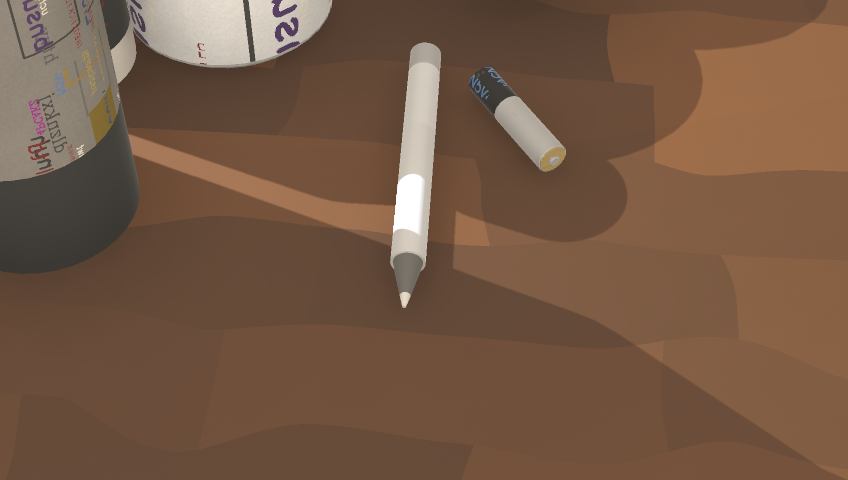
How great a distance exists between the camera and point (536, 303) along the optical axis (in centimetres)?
41.4

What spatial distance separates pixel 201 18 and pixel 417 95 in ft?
0.250

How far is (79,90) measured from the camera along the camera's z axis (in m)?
0.385

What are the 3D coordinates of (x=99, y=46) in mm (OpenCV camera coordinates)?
(-90, -54, 389)

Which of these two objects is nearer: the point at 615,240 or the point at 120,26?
the point at 615,240

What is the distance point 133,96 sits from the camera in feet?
1.557

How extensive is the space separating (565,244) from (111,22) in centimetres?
16.7

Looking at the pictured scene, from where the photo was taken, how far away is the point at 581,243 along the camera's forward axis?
1.412ft

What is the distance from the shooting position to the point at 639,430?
38.4 cm

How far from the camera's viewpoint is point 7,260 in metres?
0.418

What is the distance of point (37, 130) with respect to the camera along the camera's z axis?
38.2 cm

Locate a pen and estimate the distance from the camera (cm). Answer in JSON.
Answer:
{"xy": [415, 168], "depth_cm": 43.7}

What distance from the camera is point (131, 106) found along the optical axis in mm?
471

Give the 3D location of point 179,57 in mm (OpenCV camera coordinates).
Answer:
(-84, -62, 479)

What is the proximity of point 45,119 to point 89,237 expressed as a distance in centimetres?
5.1

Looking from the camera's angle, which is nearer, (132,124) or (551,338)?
(551,338)

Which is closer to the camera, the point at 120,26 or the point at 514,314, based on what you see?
the point at 514,314

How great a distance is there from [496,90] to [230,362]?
131mm
